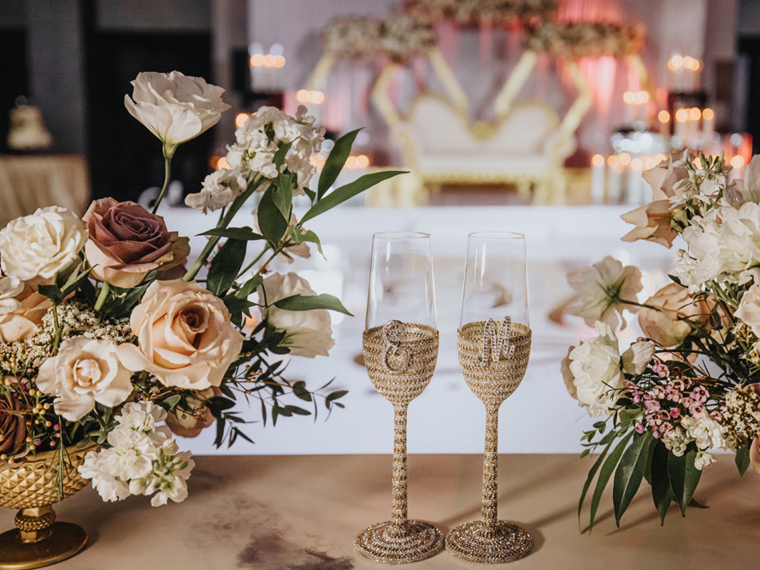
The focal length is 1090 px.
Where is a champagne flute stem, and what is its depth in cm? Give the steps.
Location: (400, 470)
Edge pixels: (398, 531), (400, 405)
Apparent size = sqrt((400 - 398)^2 + (531 - 405)^2) = 126 px
True size ≈ 9.6 cm
Depth = focal length * true size / apparent size = 1090 * 9.6 / 126 = 83.0 cm
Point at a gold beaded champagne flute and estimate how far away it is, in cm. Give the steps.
Location: (494, 375)
Edge pixels: (489, 562), (497, 232)
Apparent size = sqrt((497 - 489)^2 + (562 - 232)^2) = 330 px
True size ≈ 24.8 cm
Depth = focal length * true size / apparent size = 1090 * 24.8 / 330 = 81.9 cm
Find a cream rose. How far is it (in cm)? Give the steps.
Location: (182, 336)
Edge pixels: (133, 310), (232, 361)
Apparent size = sqrt((232 - 133)^2 + (361 - 310)^2) = 111 px
True size ≈ 7.6 cm
Depth = focal length * true size / apparent size = 1090 * 7.6 / 111 = 74.6 cm
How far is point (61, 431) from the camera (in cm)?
77.9
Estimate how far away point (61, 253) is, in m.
0.759
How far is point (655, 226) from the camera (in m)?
0.862
